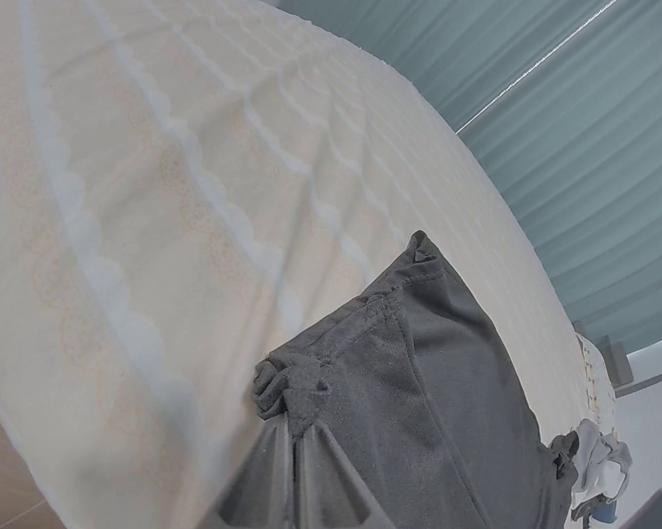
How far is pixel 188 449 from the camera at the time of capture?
0.263 ft

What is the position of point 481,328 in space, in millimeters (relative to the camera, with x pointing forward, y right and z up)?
(256, 155, -62)

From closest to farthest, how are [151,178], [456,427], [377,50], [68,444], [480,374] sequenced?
[68,444], [151,178], [456,427], [480,374], [377,50]

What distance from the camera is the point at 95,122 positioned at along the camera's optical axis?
11.1cm

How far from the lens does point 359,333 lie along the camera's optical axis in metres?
0.15

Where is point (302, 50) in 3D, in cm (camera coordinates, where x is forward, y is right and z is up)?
(39.3, -3.6, 37.0)

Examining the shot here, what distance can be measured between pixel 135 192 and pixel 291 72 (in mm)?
286

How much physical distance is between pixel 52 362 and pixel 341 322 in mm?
139

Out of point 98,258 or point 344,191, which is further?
point 344,191

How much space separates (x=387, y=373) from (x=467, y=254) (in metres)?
0.28

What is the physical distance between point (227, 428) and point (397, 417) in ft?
0.33

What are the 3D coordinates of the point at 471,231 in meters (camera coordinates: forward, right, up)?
(0.441, 0.241, 0.059)

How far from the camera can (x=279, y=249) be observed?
0.502ft

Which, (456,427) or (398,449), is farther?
(456,427)

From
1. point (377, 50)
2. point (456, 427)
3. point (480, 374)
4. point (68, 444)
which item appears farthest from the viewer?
point (377, 50)

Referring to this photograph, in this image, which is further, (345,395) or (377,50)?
(377,50)

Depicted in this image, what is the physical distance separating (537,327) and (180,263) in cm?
65.8

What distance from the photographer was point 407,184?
0.34 m

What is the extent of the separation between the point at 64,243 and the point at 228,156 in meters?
0.11

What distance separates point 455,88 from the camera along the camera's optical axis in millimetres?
1338

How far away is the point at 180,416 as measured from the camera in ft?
0.28

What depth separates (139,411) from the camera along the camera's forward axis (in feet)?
0.25

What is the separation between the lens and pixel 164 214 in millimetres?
118
